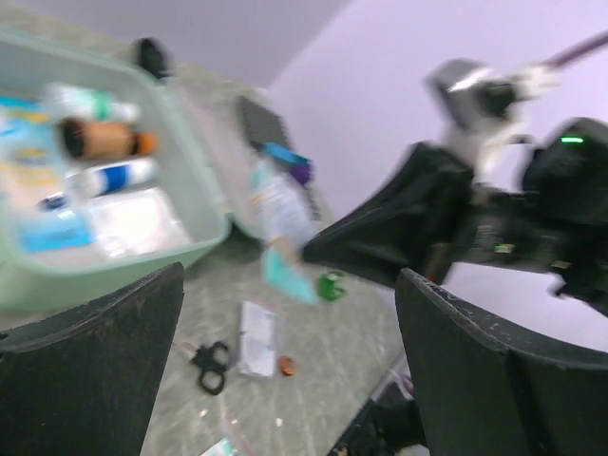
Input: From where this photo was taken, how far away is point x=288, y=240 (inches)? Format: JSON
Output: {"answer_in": 9.2}
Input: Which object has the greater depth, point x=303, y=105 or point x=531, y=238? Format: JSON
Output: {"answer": "point x=303, y=105"}
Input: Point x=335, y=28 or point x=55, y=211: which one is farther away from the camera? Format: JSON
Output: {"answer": "point x=335, y=28"}
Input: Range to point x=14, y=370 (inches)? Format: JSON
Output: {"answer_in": 2.5}
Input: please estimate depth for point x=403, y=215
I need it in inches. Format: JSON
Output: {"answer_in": 10.2}
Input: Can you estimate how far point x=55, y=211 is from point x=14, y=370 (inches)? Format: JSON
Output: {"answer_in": 14.2}
